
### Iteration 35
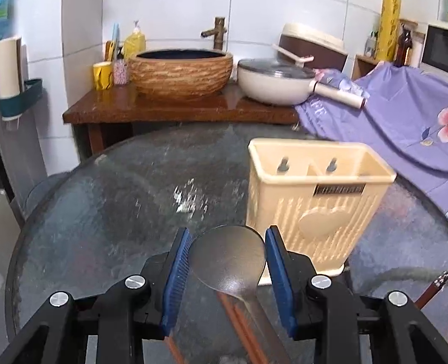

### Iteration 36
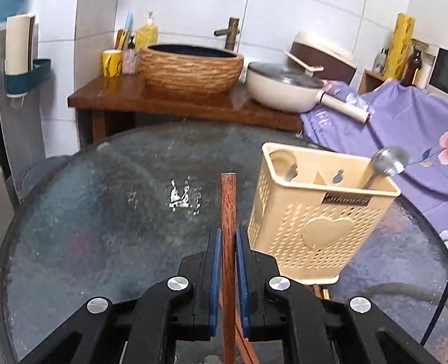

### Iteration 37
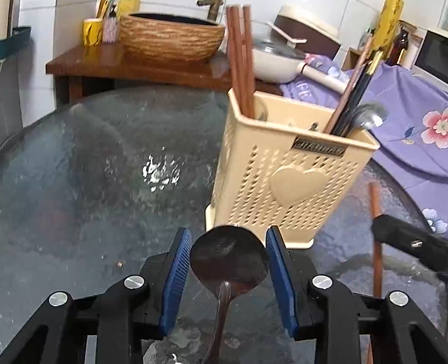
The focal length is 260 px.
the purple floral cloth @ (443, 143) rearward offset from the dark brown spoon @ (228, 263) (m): 0.490
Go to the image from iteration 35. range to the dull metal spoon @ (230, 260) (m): 0.112
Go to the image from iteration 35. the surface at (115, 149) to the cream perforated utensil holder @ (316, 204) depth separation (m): 0.321
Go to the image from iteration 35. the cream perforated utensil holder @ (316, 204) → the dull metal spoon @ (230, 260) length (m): 0.139
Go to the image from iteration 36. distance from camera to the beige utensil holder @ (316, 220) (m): 0.233
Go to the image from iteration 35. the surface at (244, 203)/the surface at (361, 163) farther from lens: surface at (244, 203)
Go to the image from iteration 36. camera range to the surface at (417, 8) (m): 0.859
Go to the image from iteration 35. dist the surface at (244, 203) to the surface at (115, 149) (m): 0.321
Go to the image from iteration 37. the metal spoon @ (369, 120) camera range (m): 0.241
